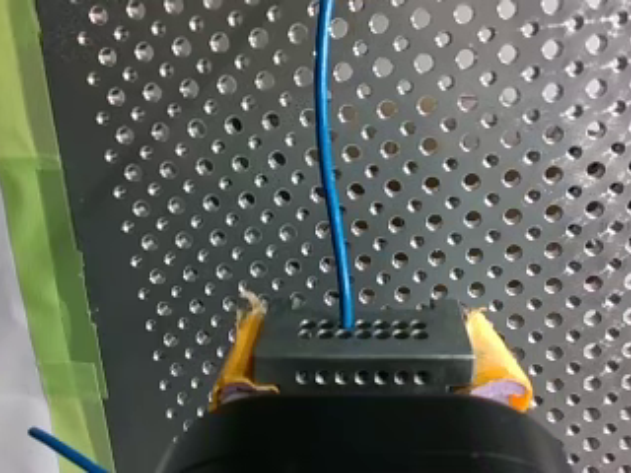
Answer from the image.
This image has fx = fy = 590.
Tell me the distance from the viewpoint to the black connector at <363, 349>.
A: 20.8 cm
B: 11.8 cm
B: 11.8 cm

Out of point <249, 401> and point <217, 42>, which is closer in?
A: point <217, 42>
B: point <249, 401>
B: point <249, 401>

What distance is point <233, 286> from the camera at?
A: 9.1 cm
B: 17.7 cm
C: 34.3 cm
C: 34.3 cm

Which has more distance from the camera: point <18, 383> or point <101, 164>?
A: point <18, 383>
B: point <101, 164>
A: point <18, 383>

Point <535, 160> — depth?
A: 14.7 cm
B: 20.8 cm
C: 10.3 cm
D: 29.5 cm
D: 29.5 cm

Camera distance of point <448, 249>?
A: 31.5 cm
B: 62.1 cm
A: 31.5 cm

